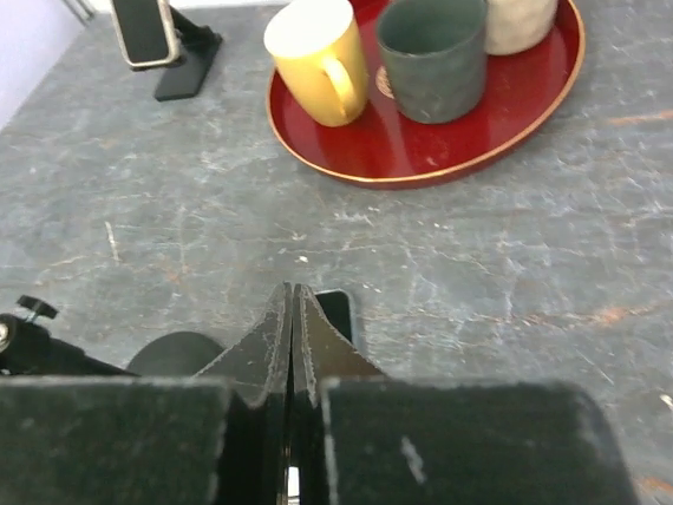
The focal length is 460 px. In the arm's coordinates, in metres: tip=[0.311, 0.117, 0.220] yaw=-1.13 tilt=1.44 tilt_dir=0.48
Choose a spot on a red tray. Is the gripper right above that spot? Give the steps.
Red tray: at (390, 151)
Spot straight below the gripper: (401, 418)
Offset right in the image ≈ 0.021 m (measured in the arm's xy plane; from this camera angle, the point appears left of the landing spot)
Offset up in the image ≈ 0.234 m
Image right, in the arm's axes = (cos(yaw), sin(yaw)) = (cos(-1.13), sin(-1.13)) = (0.427, -0.904)
Image up, in the arm's axes = (-sin(yaw), cos(yaw)) = (0.904, 0.427)
Move = offset right * image right + offset up * image up = 0.021 * (0.427, -0.904) + 0.234 * (0.904, 0.427) = (0.221, 0.081) m
Target = tip + move = (0.311, 0.117) + (0.221, 0.081) = (0.532, 0.198) m
Distance to move = sqrt(0.221^2 + 0.081^2) = 0.235 m
Lined up (within 0.02 m)? 0.235 >= 0.02, so no
